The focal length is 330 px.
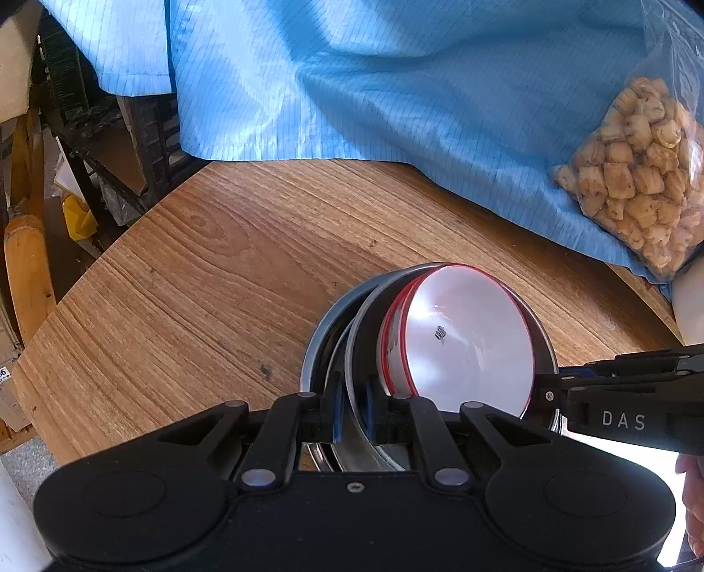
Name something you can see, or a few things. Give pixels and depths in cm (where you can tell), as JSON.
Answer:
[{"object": "pale wooden post", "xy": [27, 273]}, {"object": "wider dark bowl", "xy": [315, 352], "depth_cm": 17.1}, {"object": "blue cloth", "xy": [374, 88], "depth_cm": 25.5}]

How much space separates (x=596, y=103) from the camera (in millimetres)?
204

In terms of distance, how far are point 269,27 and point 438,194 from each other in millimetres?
225

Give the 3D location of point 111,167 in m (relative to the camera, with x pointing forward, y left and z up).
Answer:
(0.291, 0.297, 0.165)

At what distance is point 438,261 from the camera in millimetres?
266

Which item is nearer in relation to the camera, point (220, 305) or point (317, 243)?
point (220, 305)

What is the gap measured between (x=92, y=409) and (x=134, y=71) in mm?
217

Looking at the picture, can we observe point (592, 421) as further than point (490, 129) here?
No

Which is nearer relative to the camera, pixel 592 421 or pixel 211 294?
pixel 592 421

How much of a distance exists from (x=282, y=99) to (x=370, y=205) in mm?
137

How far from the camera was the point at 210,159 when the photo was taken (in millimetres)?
254

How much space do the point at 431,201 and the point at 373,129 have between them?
3.50 inches

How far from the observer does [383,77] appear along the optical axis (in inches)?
10.11

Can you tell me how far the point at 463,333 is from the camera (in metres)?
0.169

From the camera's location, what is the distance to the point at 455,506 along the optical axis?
0.051 metres

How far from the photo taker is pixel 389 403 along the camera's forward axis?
0.361 ft

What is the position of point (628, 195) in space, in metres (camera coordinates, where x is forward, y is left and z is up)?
(0.191, -0.227, 0.090)

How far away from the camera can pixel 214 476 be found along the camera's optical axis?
0.056 meters
